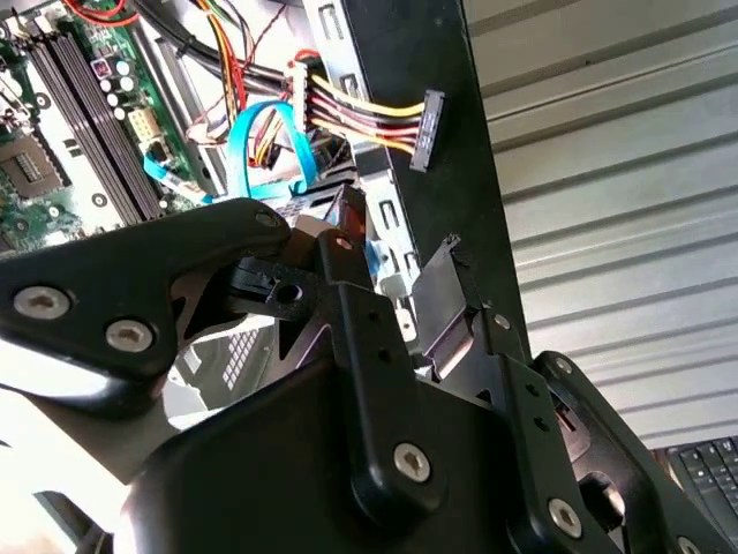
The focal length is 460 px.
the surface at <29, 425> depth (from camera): 0.062 metres
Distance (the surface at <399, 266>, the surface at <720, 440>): 0.541 metres
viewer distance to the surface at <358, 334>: 0.084 metres
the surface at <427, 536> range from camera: 0.064 metres
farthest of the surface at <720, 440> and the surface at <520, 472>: the surface at <720, 440>
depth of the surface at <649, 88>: 0.305 metres
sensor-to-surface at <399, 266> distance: 0.188 metres
